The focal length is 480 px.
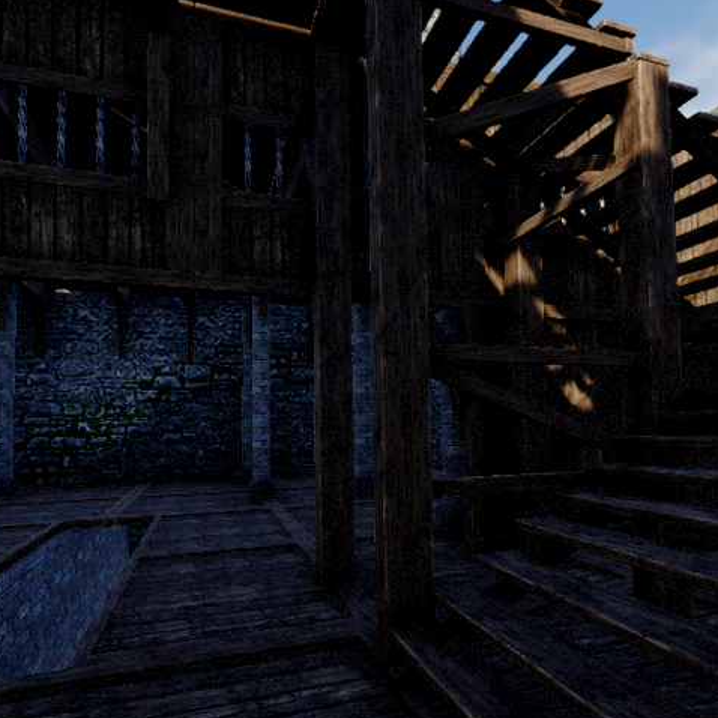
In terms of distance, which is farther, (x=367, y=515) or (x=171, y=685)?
(x=367, y=515)

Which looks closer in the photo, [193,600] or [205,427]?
[193,600]

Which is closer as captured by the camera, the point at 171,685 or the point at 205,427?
the point at 171,685

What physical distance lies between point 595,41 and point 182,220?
3.95 m

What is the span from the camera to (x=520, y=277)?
5615 mm

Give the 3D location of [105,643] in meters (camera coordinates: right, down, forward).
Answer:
(-1.92, 2.17, 3.48)

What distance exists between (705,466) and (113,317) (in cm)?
1582

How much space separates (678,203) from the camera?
17.1 ft

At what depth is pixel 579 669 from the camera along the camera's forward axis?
2030 millimetres

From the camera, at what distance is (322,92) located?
5296mm

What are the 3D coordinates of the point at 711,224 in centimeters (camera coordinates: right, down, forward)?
(372, -139, 521)

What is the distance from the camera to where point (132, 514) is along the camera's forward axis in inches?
354

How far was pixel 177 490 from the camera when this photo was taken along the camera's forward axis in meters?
12.4

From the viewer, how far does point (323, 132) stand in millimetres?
5239

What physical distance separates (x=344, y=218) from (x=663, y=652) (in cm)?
447

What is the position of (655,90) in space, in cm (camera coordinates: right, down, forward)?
(248, -222, 423)

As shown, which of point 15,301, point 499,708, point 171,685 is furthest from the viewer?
point 15,301

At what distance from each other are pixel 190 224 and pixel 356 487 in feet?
25.4

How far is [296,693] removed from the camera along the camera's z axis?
275cm

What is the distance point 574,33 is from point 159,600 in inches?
239

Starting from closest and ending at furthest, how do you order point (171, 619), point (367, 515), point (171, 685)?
point (171, 685) < point (171, 619) < point (367, 515)

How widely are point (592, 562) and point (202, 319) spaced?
1417 cm

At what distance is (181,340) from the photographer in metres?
16.1
